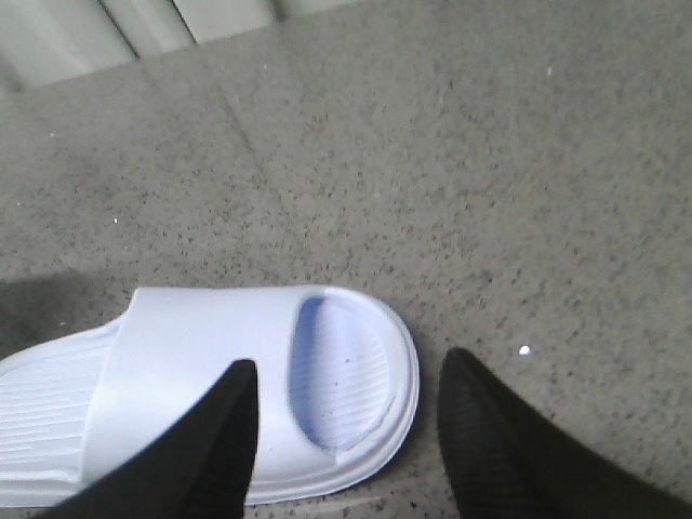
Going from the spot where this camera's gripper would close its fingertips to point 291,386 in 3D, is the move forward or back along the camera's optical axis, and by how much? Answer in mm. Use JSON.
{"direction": "forward", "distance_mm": 94}

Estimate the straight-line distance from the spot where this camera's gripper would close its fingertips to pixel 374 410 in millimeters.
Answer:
102

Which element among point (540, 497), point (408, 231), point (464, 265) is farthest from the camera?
point (408, 231)

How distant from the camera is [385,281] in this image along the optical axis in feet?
0.906

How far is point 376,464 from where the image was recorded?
0.656 ft

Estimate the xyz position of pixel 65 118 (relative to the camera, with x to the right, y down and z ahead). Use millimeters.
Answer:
(-286, -130, 537)

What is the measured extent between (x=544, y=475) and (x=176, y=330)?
0.609 feet

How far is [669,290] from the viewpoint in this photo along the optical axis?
227 mm

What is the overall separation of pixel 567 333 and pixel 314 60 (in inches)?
13.06

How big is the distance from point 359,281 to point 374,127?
0.443 ft

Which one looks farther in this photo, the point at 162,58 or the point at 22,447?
the point at 162,58

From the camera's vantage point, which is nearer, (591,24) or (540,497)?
(540,497)

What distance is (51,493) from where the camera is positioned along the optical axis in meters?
0.232

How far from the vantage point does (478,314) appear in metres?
0.247

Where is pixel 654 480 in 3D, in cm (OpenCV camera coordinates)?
(10.5, 8.0, 18.3)

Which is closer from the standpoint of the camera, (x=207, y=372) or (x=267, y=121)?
(x=207, y=372)

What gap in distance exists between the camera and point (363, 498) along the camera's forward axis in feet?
0.687

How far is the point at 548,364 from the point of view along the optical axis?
0.726ft

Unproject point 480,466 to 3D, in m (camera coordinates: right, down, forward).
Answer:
(0.021, 0.036, 0.087)

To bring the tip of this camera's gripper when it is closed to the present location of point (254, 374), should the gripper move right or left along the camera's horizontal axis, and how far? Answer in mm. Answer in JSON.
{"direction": "left", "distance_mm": 20}

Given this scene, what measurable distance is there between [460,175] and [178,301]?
0.172 metres

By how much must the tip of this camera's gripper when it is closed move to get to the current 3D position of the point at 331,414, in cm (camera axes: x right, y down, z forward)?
(-0.8, 3.7, 10.3)

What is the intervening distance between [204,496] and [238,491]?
0.021m

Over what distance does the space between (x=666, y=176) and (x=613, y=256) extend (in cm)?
5.8

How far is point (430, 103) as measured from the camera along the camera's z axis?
1.204ft

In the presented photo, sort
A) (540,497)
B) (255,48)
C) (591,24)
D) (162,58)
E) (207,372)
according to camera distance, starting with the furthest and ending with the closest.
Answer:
(162,58), (255,48), (591,24), (207,372), (540,497)

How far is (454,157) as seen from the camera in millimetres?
323
